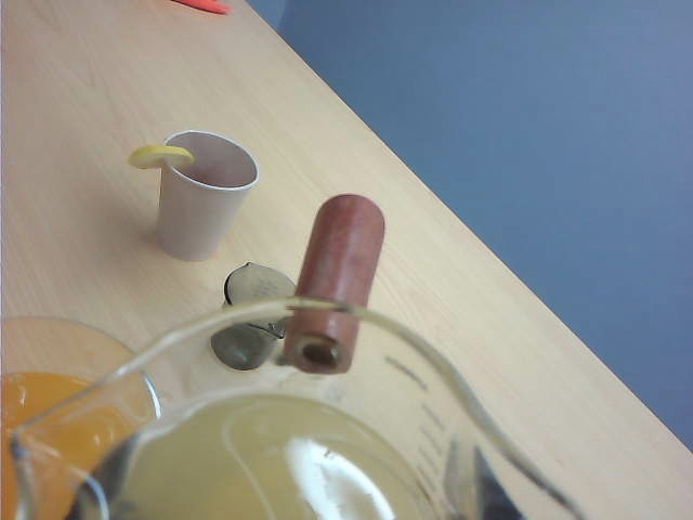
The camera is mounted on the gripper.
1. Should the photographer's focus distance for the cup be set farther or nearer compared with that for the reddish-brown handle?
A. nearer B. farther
B.
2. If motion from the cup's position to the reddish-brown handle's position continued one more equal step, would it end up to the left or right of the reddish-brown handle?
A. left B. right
B.
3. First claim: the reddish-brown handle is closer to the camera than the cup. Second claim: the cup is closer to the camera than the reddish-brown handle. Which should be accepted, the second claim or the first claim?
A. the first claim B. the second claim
A.
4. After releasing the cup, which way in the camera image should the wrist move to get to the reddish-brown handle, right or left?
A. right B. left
A.
